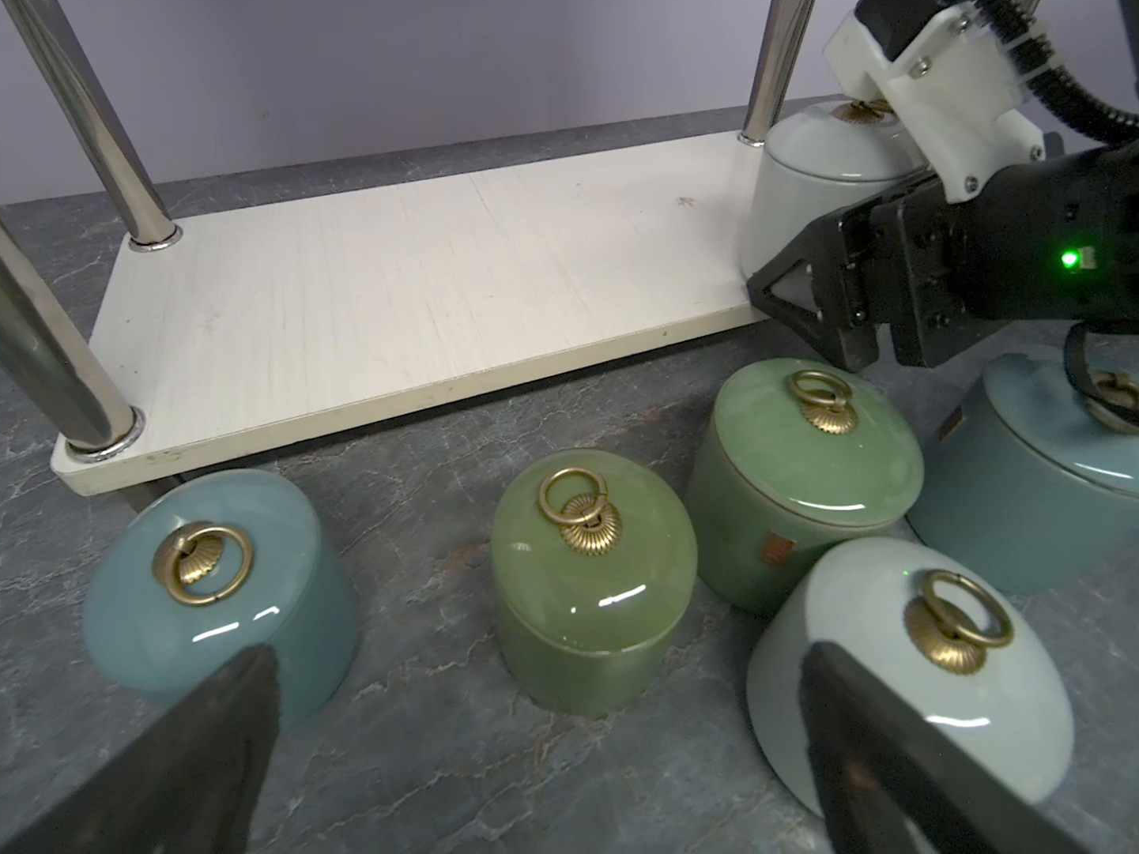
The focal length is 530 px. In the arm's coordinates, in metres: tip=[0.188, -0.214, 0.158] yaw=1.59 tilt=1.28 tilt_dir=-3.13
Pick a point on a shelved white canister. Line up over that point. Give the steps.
Shelved white canister: pixel (821, 185)
Going straight down, the gripper lands at: (513, 826)
Offset right in the picture ~ 0.135 m
Offset up in the picture ~ 0.198 m
Picture right, in the arm's axes = (cos(yaw), sin(yaw)) = (cos(1.59), sin(1.59)) = (-0.019, 1.000)
Picture up, in the arm's axes = (-sin(yaw), cos(yaw)) = (-1.000, -0.019)
Move = offset right * picture right + offset up * picture up = 0.135 * (-0.019, 1.000) + 0.198 * (-1.000, -0.019) = (-0.201, 0.131) m
Target = tip + move = (0.188, -0.214) + (-0.201, 0.131) = (-0.013, -0.083) m
Distance to move = sqrt((-0.201)**2 + 0.131**2) = 0.240 m
Lined up to begin with (within 0.02 m)? 0.240 >= 0.02, so no
